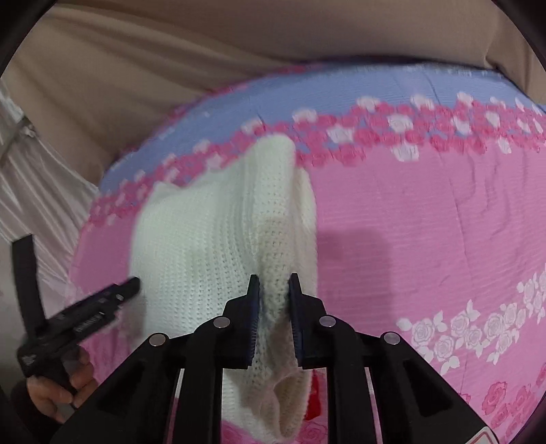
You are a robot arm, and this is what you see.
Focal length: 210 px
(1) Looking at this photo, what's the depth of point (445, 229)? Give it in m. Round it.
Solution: Maybe 0.15 m.
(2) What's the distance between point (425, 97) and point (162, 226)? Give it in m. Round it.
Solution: The distance is about 0.40 m.
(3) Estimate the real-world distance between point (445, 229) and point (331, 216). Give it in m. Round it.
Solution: Roughly 0.12 m in a straight line.
